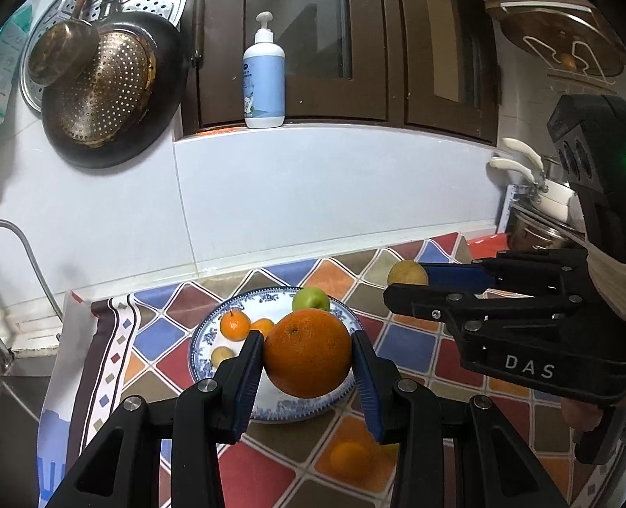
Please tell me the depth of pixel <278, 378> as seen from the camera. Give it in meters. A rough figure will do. 0.10
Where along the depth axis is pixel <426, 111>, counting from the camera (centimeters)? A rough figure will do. 45
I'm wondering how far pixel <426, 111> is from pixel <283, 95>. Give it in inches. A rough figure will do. 13
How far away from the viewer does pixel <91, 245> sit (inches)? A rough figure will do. 12
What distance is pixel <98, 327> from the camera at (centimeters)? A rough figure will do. 30
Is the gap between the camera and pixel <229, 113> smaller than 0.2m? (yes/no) No.
